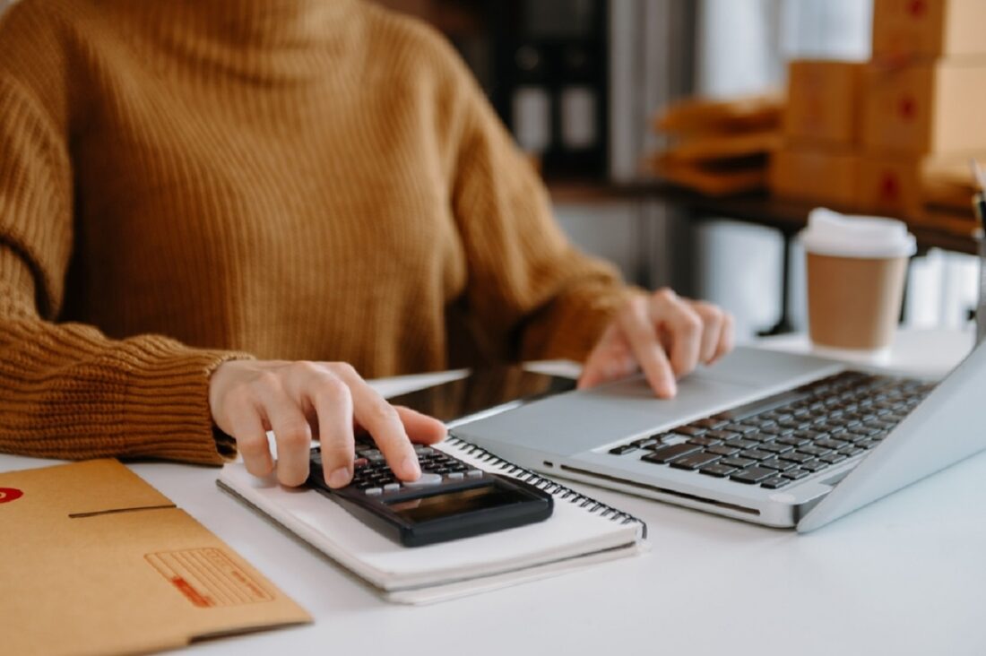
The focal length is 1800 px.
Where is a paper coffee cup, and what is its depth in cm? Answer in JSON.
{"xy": [855, 280], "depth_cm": 148.8}
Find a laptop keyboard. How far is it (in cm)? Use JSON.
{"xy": [787, 430], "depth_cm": 120.4}
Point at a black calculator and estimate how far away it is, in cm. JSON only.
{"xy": [432, 497], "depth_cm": 104.9}
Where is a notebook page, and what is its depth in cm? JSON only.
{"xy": [442, 556], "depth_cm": 99.9}
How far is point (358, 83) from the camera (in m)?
1.793
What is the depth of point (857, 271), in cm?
148.9
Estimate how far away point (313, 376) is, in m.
1.122
